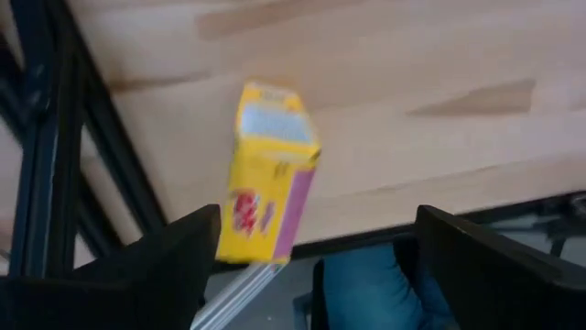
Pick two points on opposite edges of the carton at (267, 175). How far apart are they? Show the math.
True size ≈ 3.9 cm
Opposite edges: (230, 169), (310, 182)
Size in the image = √((310 − 230)² + (182 − 169)²) = 81 px
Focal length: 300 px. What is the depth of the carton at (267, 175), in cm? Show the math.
Depth = focal length × true size ÷ size in the image = 300 × 3.9 ÷ 81 = 14.4 cm
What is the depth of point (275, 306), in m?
0.386
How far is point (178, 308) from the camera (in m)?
0.077
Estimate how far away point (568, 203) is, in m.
0.328
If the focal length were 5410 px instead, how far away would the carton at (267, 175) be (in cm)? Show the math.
Depth = focal length × true size ÷ size in the image = 5410 × 3.9 ÷ 81 = 260.5 cm
